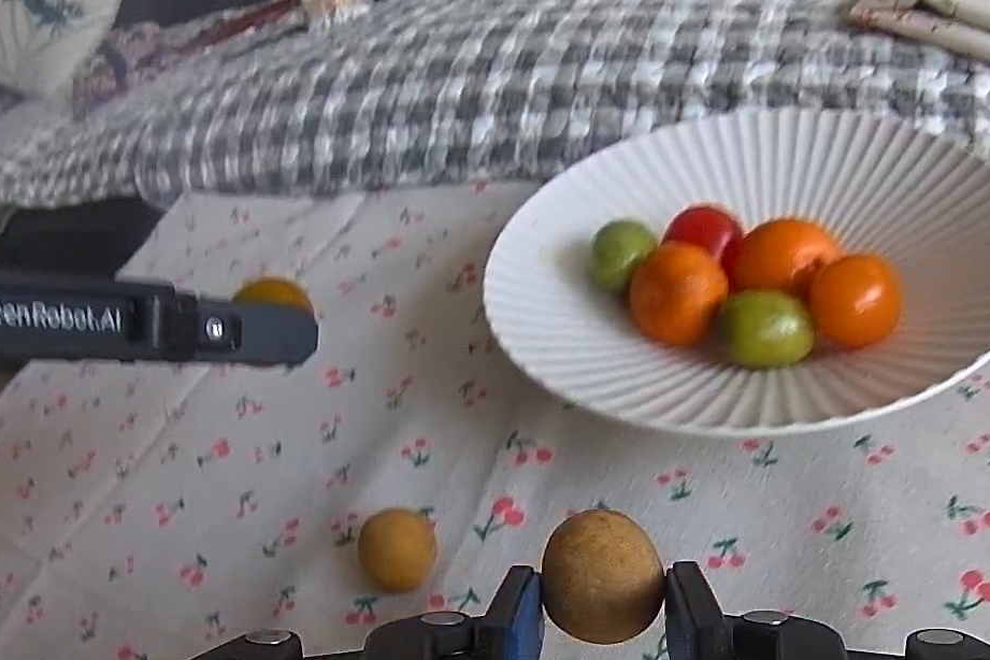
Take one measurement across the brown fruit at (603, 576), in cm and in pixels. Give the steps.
Real size ≈ 2.3 cm
Edge pixels: (603, 507), (603, 644)
Apparent size = 644 − 507 = 137 px
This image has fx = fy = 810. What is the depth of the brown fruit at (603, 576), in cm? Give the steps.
Distance from the camera = focal length × real size ÷ apparent size = 810 × 2.3 ÷ 137 = 13.6 cm
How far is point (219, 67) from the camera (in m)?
0.66
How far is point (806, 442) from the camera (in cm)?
26.7
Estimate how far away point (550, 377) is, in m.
0.26
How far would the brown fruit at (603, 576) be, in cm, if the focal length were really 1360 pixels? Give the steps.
Distance from the camera = focal length × real size ÷ apparent size = 1360 × 2.3 ÷ 137 = 22.8 cm
